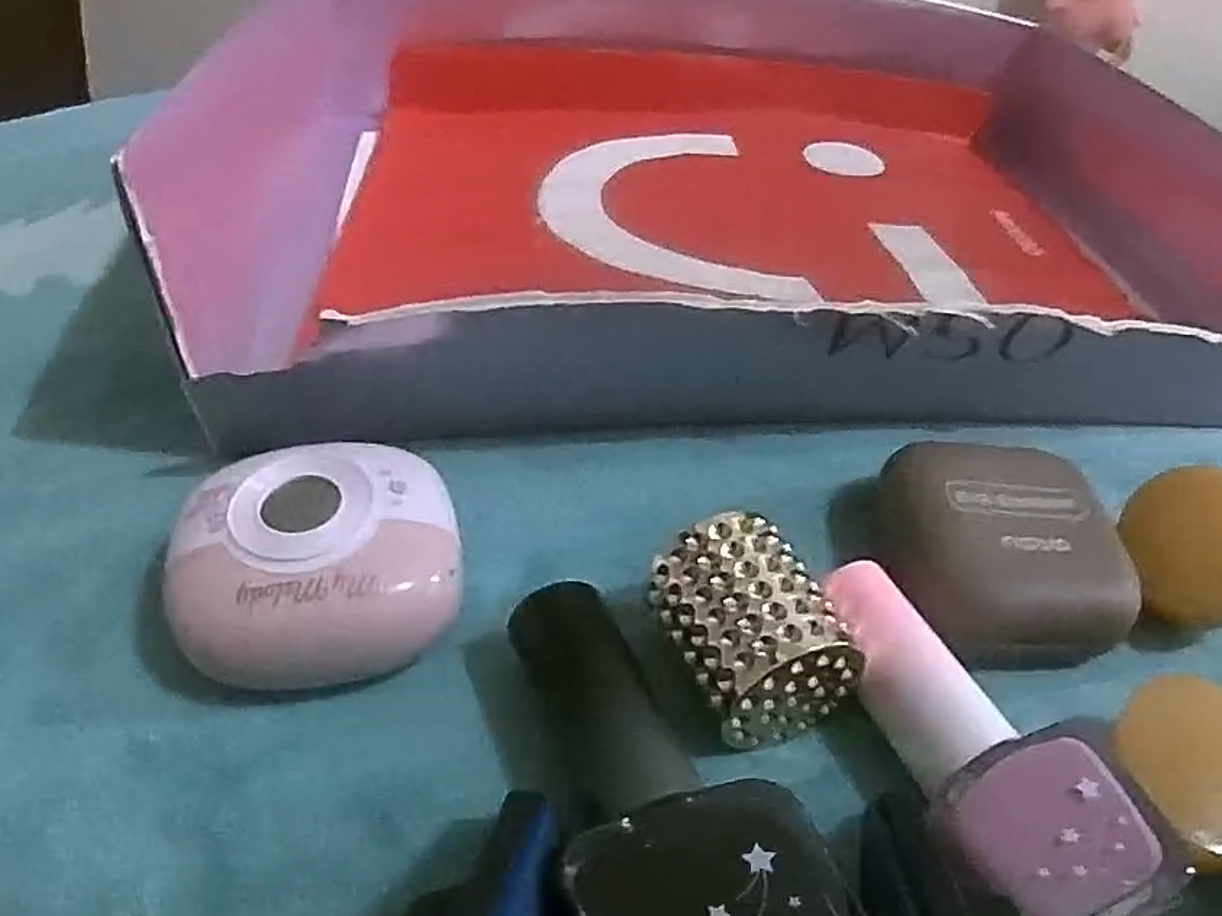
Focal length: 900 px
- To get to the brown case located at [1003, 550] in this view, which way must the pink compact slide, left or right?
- Right
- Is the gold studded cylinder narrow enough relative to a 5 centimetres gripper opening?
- Yes
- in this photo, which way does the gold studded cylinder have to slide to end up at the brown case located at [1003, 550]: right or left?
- Right
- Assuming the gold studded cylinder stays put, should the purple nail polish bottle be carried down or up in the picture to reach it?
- Up
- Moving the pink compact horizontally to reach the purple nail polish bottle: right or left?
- Right
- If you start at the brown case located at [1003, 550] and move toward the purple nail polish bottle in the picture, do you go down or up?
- Down
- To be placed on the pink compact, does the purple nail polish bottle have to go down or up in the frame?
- Up
